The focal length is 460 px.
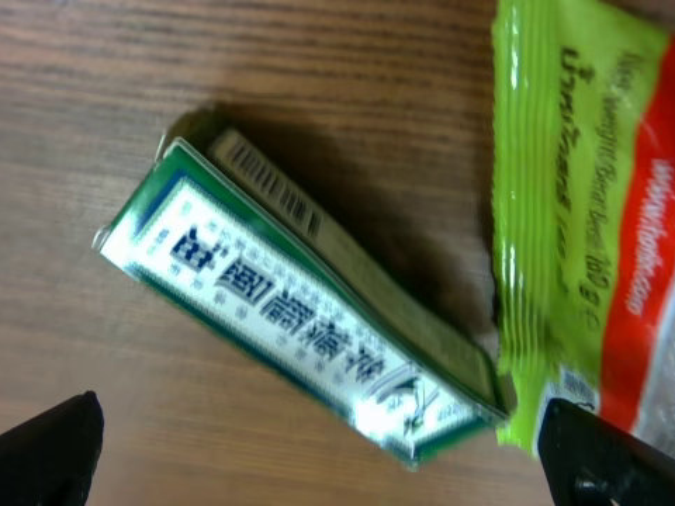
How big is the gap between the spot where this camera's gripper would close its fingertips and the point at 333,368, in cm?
1.1

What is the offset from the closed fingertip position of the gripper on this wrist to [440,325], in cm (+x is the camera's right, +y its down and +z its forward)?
(2.9, -1.7, 2.0)

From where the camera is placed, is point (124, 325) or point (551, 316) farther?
point (124, 325)

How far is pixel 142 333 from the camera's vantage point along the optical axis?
0.144 meters

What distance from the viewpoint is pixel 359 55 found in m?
0.089

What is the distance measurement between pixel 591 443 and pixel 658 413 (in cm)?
3.7

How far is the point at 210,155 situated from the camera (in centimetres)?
8.0

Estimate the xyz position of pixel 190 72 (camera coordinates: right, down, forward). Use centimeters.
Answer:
(-3.1, -3.8, 9.3)

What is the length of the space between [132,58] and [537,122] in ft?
0.266

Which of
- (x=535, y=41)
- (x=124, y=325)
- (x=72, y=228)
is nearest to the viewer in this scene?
(x=535, y=41)

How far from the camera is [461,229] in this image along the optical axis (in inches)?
4.36

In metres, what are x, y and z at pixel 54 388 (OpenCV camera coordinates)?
(-0.107, 0.051, 0.167)

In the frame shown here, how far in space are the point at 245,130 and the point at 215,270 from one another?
33 mm

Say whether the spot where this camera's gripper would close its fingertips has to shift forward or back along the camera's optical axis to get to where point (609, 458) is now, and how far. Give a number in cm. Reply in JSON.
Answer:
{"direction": "back", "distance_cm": 2.1}

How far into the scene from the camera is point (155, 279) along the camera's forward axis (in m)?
0.089

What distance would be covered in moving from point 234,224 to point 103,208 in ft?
0.178

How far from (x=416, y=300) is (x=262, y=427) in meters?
0.092

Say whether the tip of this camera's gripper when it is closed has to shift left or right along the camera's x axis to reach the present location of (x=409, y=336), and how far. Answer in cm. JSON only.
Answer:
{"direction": "right", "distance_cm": 1.9}

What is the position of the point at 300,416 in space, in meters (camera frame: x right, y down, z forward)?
(-0.014, 0.059, 0.164)

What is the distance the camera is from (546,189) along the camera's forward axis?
0.091m

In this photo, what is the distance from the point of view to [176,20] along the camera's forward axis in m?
0.087

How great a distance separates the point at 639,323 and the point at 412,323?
45mm

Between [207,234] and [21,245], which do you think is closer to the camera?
[207,234]

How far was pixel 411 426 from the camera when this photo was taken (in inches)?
4.31

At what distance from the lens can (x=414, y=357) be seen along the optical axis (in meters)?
0.098

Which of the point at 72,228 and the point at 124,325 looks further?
the point at 124,325

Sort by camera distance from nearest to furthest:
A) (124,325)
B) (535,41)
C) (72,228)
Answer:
(535,41), (72,228), (124,325)
